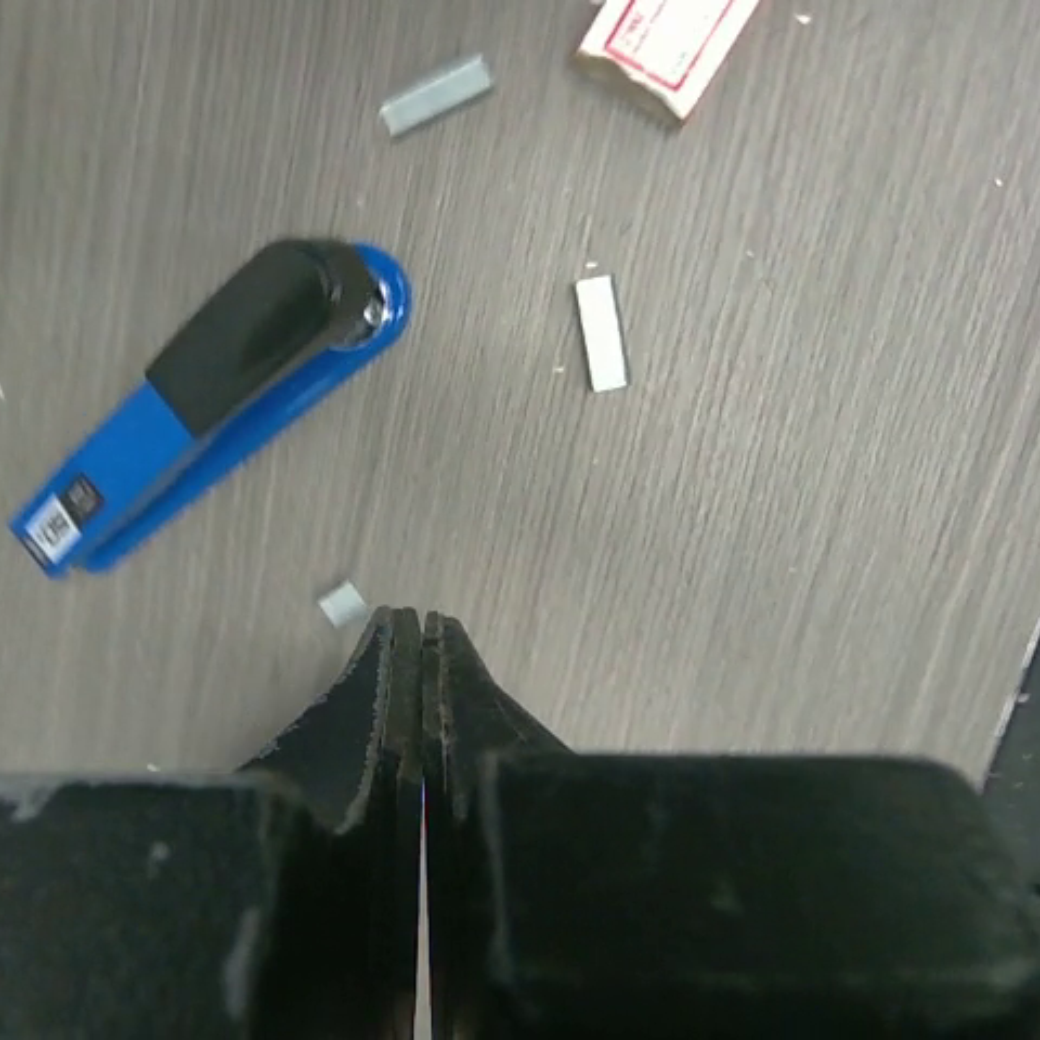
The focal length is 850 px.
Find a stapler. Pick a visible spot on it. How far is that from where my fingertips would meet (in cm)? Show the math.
Where the fingertips would meet: pixel (416, 629), depth: about 14.9 cm
Stapler: pixel (315, 308), depth: about 22.2 cm
Ahead = object depth - fingertip depth = 22.2 - 14.9 = 7.3 cm
Right of the fingertips: about -2.8 cm
Down from the fingertips: about -7.4 cm
Straight-line distance = sqrt(ahead^2 + right^2 + down^2) = sqrt(7.3^2 + (-2.8)^2 + (-7.4)^2) = 10.8 cm
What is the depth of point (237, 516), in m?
0.300
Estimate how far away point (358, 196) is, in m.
0.278
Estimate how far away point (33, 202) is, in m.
0.290
